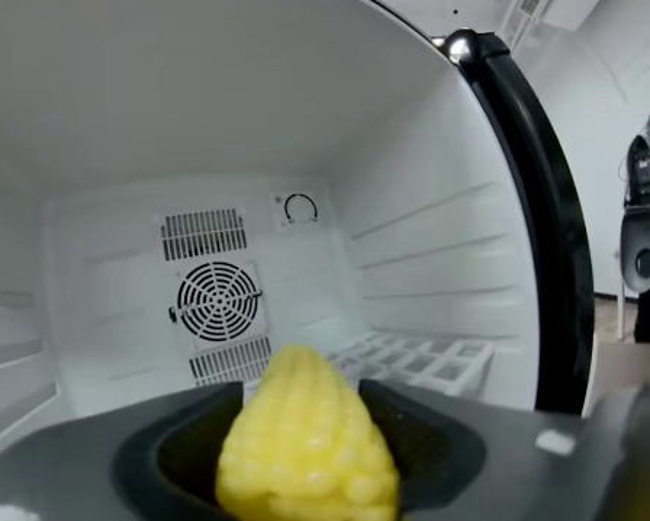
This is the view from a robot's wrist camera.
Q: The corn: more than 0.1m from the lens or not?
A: No.
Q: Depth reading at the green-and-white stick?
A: I don't see the green-and-white stick anywhere in the frame.
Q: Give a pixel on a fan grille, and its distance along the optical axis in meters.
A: (216, 299), 0.207m
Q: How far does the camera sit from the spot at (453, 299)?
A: Looks like 0.190m.
